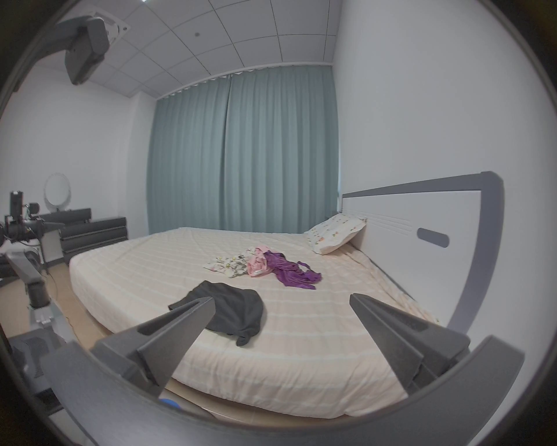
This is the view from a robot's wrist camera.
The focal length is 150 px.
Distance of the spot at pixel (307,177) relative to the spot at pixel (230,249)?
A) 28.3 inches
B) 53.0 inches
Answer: B)
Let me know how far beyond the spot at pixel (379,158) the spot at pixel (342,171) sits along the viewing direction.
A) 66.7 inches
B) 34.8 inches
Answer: B)
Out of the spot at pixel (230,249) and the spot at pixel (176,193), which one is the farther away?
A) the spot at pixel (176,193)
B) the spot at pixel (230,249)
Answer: A)
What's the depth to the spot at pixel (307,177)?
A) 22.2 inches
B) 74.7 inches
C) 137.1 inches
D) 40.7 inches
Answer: B)
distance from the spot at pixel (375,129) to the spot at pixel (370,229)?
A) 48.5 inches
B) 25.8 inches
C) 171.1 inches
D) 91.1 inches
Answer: B)
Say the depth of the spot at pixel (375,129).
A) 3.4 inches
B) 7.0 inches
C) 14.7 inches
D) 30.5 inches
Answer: D)
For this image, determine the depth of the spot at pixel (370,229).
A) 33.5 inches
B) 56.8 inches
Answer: A)
